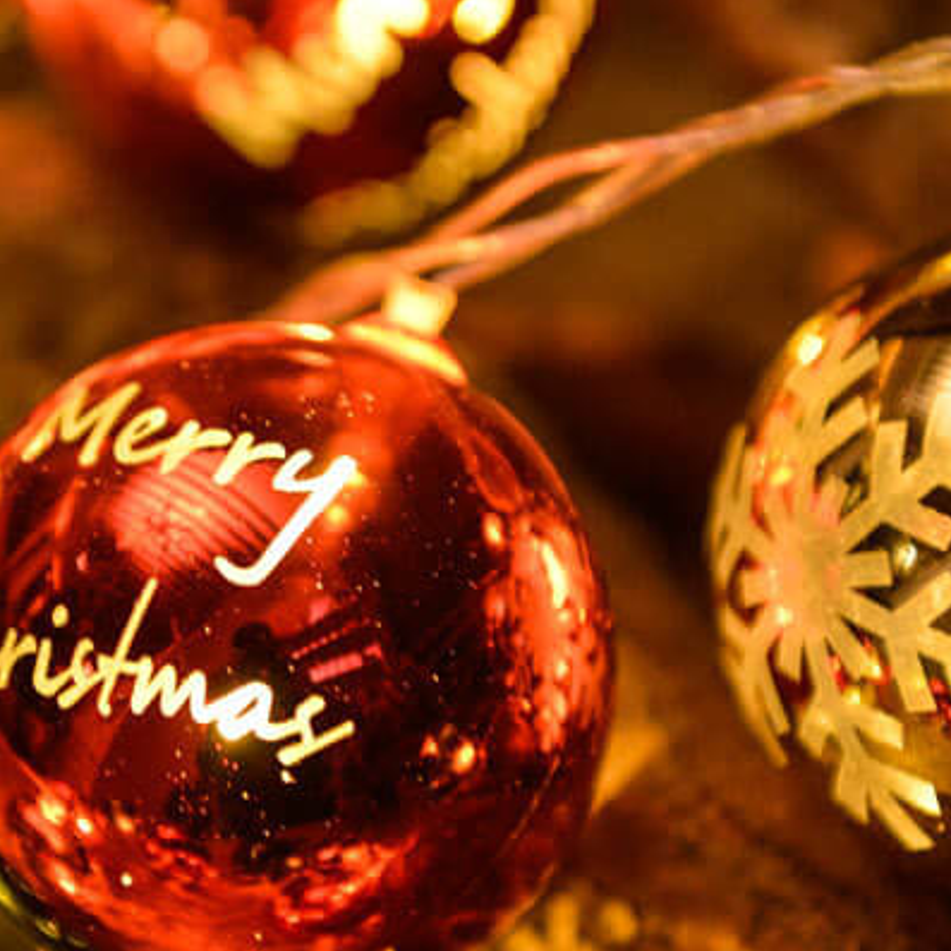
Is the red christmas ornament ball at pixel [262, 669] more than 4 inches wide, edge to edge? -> Nope
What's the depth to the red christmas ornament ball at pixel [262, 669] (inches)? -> 9.7 inches
